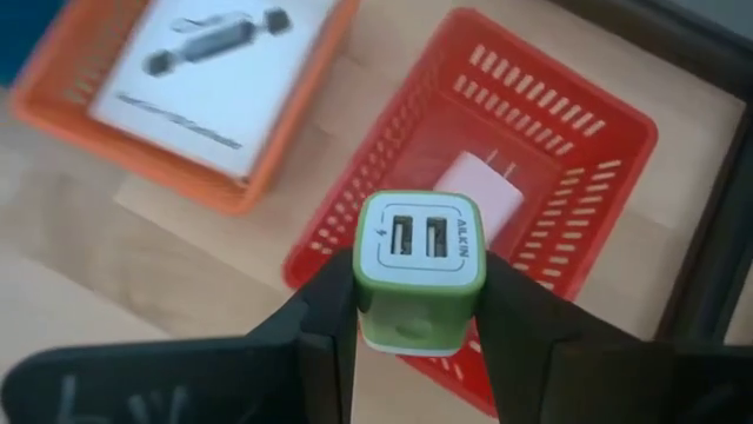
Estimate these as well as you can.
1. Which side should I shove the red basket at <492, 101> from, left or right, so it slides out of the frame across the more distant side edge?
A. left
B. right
B
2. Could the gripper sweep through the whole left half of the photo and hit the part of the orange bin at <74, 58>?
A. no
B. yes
B
